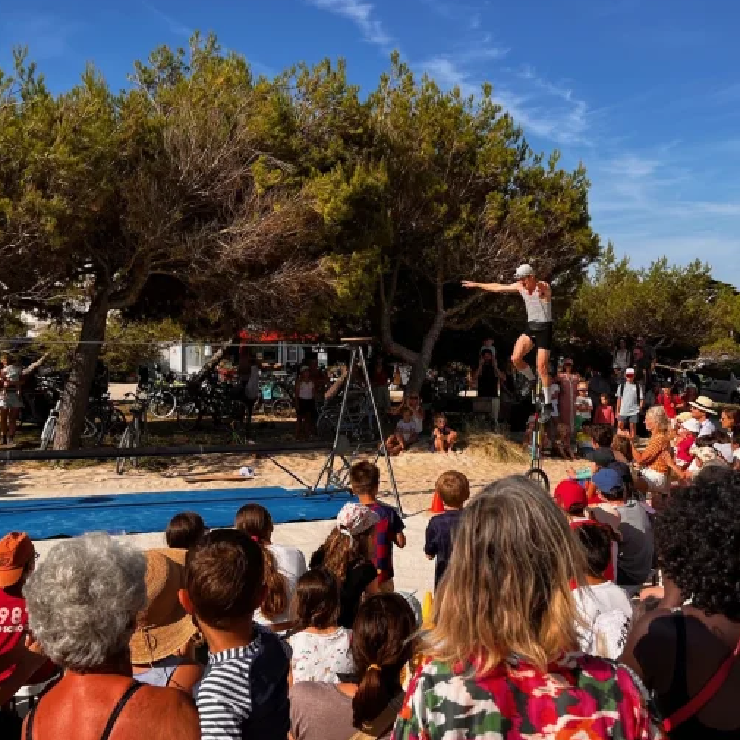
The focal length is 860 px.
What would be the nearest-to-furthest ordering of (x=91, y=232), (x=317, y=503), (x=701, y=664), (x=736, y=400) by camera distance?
(x=701, y=664), (x=317, y=503), (x=91, y=232), (x=736, y=400)

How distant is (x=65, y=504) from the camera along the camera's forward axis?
1031cm

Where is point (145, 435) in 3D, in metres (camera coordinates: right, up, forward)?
(-4.03, -1.18, 15.55)

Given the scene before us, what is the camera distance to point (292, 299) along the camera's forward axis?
1450 centimetres

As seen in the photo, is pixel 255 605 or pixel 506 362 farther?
pixel 506 362

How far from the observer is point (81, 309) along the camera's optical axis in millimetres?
17578

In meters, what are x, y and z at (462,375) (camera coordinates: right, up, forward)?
(2.60, -0.16, 24.13)

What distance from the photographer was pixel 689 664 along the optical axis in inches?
75.6

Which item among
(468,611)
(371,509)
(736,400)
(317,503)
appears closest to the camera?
(468,611)

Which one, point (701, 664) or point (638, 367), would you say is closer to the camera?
point (701, 664)

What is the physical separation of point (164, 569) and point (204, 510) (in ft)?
21.9

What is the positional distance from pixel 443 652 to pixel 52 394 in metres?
16.7

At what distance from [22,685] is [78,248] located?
37.6ft

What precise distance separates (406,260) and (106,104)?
273 inches

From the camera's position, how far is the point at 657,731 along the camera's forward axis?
1.54m

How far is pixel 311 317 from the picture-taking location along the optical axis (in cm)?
1510

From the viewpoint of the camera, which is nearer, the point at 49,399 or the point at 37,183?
the point at 37,183

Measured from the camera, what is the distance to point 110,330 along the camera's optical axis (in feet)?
66.9

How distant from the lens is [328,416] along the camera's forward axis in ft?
52.2

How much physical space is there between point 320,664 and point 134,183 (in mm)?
11693

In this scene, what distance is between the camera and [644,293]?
2910 centimetres

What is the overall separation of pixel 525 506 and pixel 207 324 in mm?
15671

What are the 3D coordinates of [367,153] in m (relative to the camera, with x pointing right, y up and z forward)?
(-0.05, 4.03, 15.85)
